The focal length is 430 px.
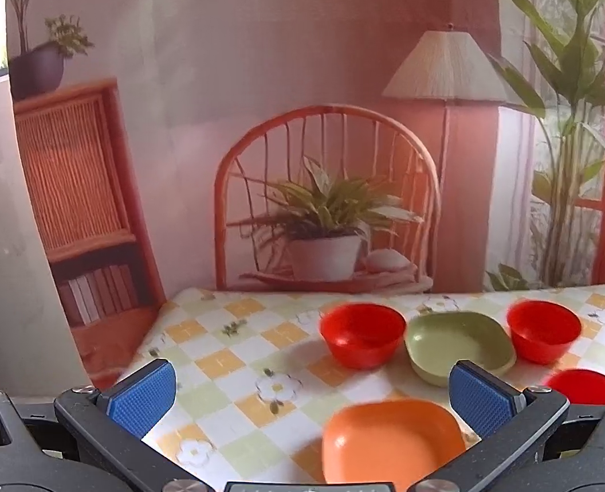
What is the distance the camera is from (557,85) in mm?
694

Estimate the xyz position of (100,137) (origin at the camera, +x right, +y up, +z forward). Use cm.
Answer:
(-34.9, 19.0, 66.8)

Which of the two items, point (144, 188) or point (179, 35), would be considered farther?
point (144, 188)

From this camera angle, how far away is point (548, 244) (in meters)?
0.825

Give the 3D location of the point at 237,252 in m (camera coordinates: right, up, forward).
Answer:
(-0.125, -0.011, 0.817)

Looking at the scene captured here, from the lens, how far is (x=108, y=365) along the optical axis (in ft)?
2.780

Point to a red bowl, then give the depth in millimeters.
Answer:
(363,335), 621 millimeters

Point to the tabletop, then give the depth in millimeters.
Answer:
[227,362], 597 millimeters

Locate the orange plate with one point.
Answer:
(389, 441)

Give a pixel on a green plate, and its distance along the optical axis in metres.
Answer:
(458, 342), 0.592 metres

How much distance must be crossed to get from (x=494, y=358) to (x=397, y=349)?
0.142m

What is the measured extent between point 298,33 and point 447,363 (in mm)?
554

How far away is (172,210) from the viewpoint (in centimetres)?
75.5

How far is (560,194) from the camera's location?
2.566 feet

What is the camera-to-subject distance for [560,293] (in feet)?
2.282

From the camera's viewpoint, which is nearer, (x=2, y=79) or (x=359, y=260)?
(x=359, y=260)

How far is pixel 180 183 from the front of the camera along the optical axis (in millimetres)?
730

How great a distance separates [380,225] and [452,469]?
0.763 metres

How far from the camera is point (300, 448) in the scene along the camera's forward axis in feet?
1.455

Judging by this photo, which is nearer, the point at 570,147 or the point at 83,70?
the point at 83,70

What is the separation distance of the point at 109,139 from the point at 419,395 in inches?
24.90
